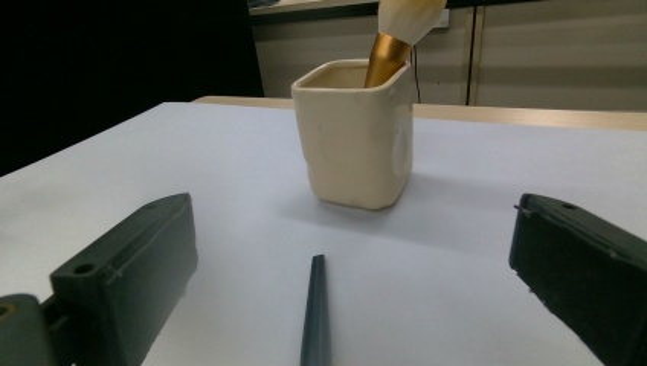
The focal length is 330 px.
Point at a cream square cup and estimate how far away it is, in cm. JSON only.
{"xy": [353, 118], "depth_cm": 23.7}
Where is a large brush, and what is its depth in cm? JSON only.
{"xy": [408, 17], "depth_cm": 24.2}
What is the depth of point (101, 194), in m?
0.39
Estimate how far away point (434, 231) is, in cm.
25.5
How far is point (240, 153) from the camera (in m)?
0.42
